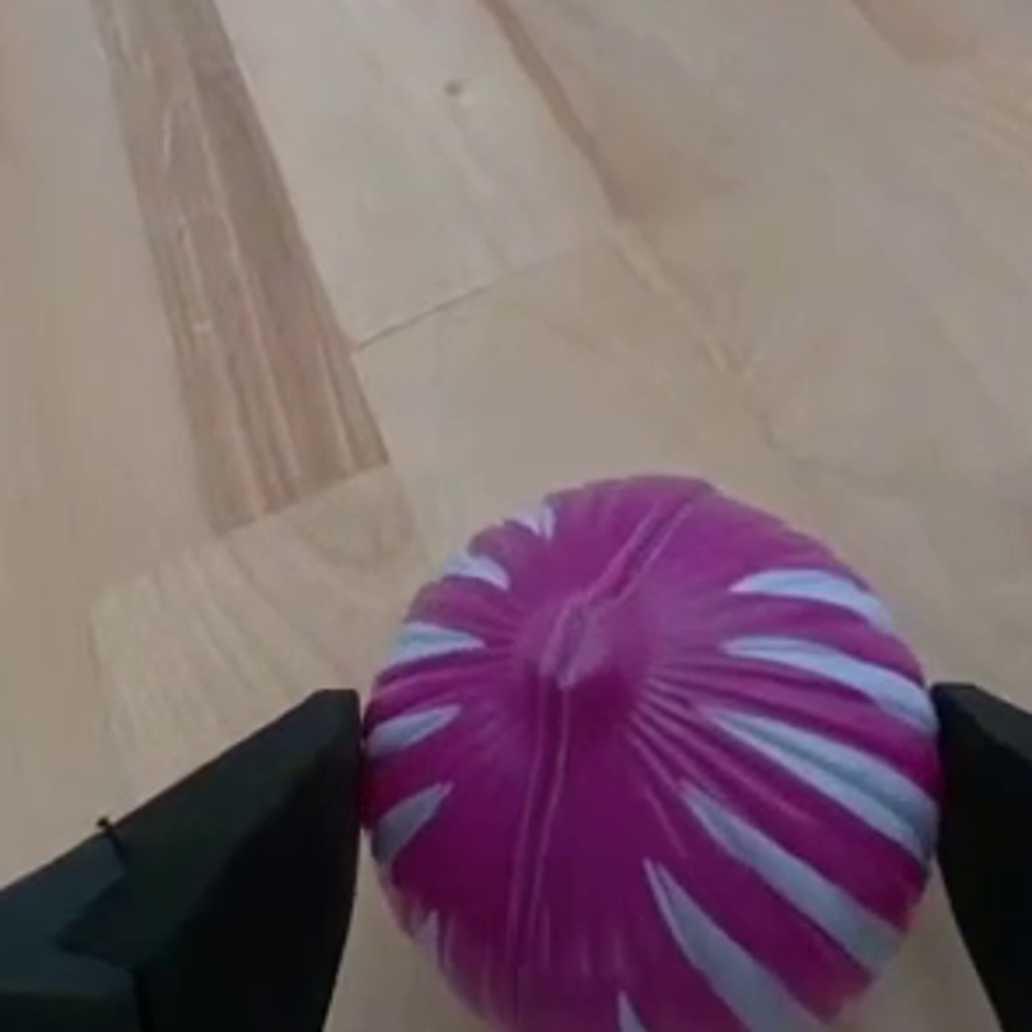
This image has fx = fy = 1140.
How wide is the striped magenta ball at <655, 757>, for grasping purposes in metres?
0.049 metres

